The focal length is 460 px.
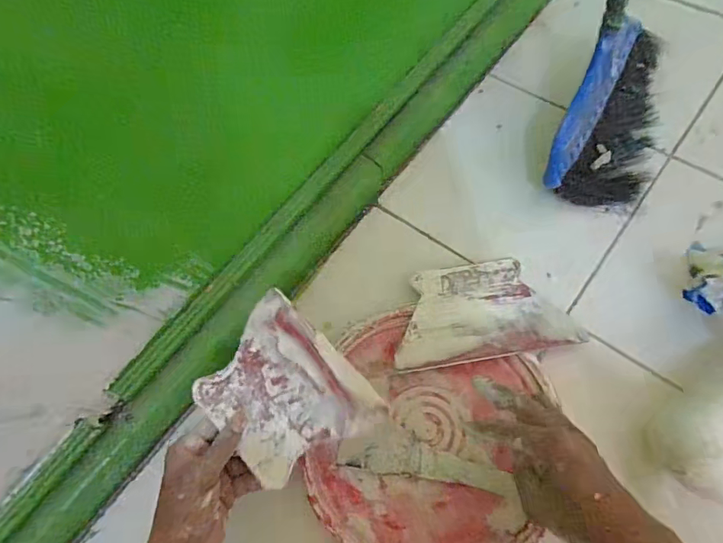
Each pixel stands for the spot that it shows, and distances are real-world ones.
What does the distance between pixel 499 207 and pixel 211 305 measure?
418mm

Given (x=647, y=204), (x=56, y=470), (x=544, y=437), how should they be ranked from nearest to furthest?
(x=544, y=437), (x=56, y=470), (x=647, y=204)

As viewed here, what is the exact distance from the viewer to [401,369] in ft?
1.695

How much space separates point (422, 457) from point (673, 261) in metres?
0.398

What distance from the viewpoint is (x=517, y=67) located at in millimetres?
736

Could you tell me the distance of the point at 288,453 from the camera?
0.432 metres

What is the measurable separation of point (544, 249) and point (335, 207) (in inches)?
11.19

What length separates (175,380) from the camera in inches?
21.47

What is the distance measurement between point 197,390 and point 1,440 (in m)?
0.174

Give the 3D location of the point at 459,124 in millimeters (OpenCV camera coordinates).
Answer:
(152, -228, 712)

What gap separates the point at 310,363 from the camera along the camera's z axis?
0.455 meters

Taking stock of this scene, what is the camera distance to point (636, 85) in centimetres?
65.6

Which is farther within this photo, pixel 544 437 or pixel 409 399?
pixel 409 399

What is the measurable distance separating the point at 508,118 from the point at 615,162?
0.529 ft

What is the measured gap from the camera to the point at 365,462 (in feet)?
1.672

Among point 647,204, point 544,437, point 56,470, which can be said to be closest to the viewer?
point 544,437

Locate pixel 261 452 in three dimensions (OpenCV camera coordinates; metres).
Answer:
(-0.095, 0.172, 0.435)

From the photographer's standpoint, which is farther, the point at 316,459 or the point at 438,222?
the point at 438,222

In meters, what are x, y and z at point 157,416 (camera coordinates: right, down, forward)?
(-0.241, 0.171, 0.541)

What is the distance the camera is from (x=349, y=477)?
50.4cm

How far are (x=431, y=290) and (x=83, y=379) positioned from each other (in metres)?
0.391

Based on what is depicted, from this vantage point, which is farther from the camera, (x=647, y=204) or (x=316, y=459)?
(x=647, y=204)

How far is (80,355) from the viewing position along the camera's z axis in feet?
1.445
